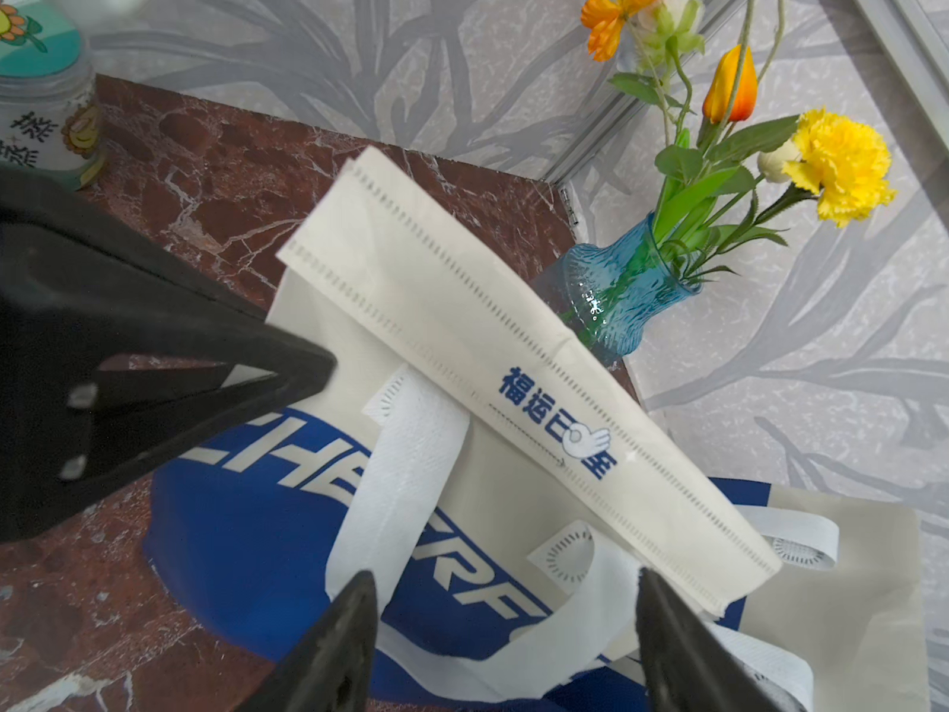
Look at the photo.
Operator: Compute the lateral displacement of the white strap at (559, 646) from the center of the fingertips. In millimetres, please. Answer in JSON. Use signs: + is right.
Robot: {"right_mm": 22}
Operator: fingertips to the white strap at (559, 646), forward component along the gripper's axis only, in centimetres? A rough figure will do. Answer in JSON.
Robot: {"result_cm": 4}
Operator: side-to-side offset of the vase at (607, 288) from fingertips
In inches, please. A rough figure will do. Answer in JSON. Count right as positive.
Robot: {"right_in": 4}
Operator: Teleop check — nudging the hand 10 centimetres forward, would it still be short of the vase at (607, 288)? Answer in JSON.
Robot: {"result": true}
